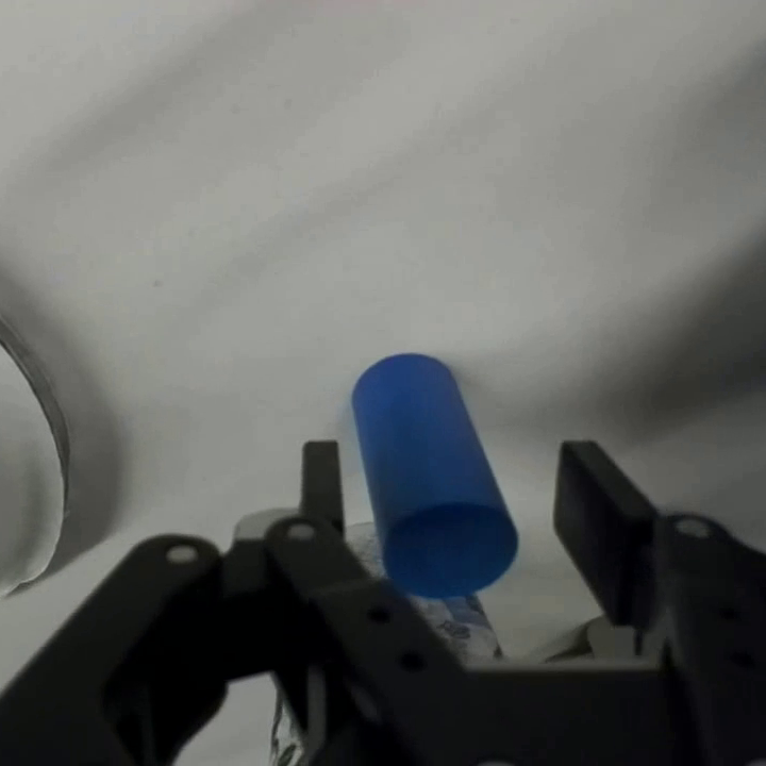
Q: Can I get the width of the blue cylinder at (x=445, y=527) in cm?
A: 2.7 cm.
